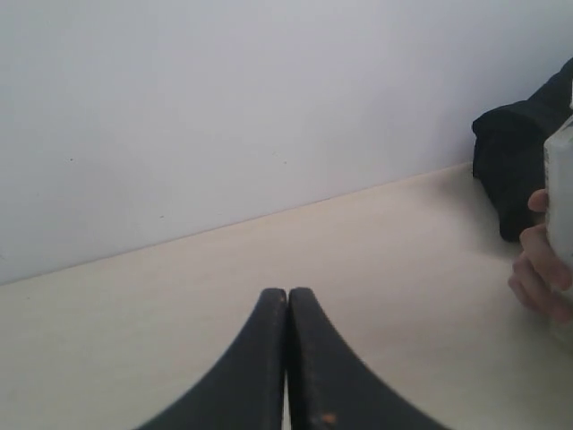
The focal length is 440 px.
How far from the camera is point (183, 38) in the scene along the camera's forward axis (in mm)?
602

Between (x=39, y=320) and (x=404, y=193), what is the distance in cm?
54.6

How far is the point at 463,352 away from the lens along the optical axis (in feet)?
1.275

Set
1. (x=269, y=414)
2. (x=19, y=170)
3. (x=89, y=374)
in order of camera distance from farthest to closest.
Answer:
(x=19, y=170), (x=89, y=374), (x=269, y=414)

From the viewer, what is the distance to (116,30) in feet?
1.910

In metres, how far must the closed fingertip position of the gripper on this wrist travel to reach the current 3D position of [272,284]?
0.425

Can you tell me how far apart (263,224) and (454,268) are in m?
0.305

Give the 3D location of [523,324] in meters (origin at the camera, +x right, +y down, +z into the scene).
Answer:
(0.216, 0.115, 0.405)

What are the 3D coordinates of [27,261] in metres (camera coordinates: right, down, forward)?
(-0.400, 0.098, 0.691)

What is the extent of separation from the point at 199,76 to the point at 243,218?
0.774 feet

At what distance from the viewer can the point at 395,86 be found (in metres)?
0.685

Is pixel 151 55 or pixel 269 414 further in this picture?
pixel 151 55

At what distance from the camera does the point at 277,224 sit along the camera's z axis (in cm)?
69.2

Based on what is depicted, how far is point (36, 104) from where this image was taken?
23.65 inches

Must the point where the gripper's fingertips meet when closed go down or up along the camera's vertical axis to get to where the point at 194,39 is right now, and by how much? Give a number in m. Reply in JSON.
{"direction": "up", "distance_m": 0.248}

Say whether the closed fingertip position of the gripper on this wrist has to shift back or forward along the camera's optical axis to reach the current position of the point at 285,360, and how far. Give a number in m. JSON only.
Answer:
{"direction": "back", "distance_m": 0.019}

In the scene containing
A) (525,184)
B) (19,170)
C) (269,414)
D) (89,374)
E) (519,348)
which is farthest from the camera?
(19,170)

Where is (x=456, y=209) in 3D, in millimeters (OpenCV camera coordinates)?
(240, 16, 623)

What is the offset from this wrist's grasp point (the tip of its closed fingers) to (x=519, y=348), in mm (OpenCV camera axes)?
(201, 97, 260)

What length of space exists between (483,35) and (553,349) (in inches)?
19.16

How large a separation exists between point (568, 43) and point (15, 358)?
897mm

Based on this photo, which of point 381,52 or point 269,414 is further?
point 381,52

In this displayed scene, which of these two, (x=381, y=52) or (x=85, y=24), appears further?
(x=381, y=52)

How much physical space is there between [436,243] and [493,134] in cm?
18.3

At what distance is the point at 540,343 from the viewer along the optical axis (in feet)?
1.254

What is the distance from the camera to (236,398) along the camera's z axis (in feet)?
0.224

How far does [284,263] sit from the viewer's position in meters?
0.579
